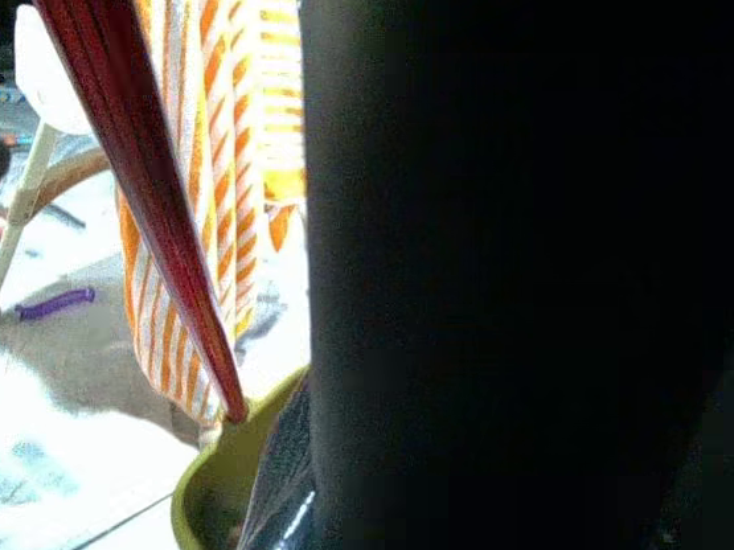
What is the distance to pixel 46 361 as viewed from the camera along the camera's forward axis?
1.041 metres

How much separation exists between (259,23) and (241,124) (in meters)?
0.151

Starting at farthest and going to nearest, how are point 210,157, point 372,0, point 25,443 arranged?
point 25,443, point 210,157, point 372,0

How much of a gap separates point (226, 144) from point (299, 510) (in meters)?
0.800

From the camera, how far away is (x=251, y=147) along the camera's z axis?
85.5cm

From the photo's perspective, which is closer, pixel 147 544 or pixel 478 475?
pixel 478 475

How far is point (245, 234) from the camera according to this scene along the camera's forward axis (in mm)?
911

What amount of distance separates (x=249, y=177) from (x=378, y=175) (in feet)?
2.823

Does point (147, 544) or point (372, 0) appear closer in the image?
point (372, 0)

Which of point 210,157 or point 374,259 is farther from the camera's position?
point 210,157

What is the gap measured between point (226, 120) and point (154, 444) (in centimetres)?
56.4

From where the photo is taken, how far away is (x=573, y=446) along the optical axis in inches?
2.35

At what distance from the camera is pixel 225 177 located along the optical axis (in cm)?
82.2

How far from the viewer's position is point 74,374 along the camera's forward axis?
3.357 ft

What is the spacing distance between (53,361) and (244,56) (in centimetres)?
70.6

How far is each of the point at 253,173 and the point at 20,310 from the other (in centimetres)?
64.6

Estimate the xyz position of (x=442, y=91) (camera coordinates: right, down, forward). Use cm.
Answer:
(0.7, -1.7, 4.9)

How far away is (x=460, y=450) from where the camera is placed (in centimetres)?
6.1

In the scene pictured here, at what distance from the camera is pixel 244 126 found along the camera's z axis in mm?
827

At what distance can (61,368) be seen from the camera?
40.58 inches

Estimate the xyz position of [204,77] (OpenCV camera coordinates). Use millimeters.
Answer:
(-227, -276, 745)

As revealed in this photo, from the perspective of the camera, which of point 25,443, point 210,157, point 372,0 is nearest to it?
point 372,0

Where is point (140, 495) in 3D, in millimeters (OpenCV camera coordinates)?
(-362, 353, 847)
